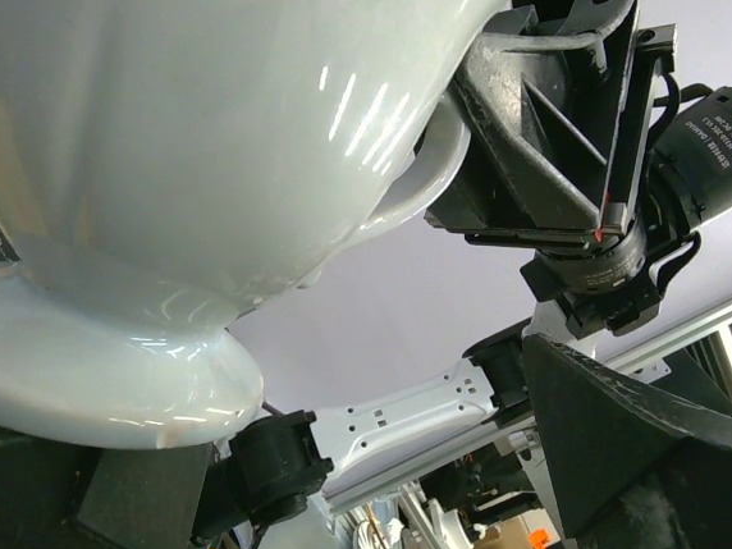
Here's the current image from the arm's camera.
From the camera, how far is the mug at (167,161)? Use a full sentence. Looking through the camera, the mug at (167,161) is about 6 centimetres away.
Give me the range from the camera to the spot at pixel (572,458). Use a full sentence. Along the camera's viewing axis, the spot at pixel (572,458) is 11 centimetres out.
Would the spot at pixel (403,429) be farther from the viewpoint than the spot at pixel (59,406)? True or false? True.
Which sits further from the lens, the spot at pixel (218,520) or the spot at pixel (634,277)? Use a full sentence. Of the spot at pixel (634,277) and the spot at pixel (218,520), the camera is farther from the spot at pixel (218,520).
